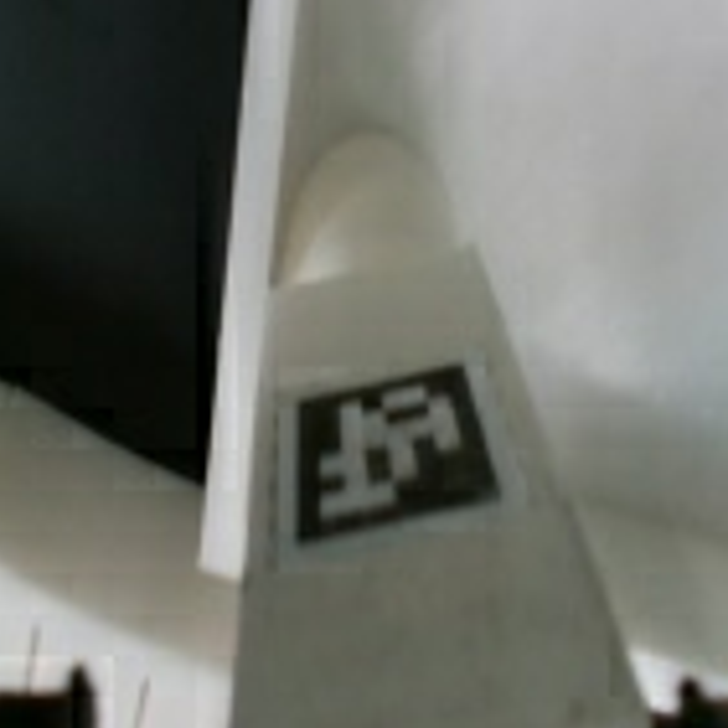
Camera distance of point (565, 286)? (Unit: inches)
6.1
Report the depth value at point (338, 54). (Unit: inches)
5.5
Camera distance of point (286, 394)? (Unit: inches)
3.8
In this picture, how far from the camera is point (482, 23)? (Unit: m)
0.140
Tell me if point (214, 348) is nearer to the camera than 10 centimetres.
No
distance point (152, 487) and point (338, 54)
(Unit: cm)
6.2
